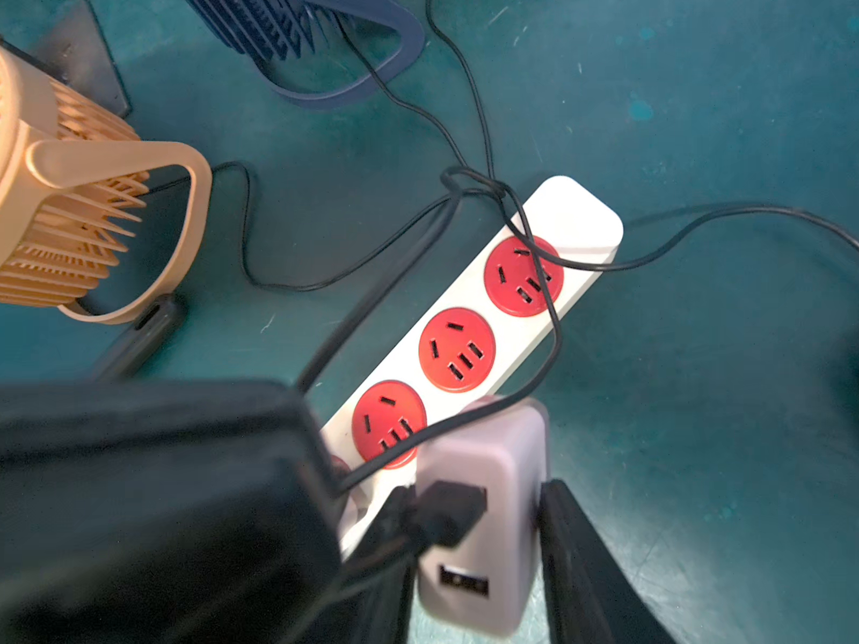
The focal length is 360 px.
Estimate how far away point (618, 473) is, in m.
0.17
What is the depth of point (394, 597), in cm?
7.0
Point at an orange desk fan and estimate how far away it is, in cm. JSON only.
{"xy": [51, 162], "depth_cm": 18.3}
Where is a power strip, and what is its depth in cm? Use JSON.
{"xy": [416, 394], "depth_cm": 17.3}
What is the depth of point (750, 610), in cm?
15.5
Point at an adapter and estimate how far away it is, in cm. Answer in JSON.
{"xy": [474, 578], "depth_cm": 7.9}
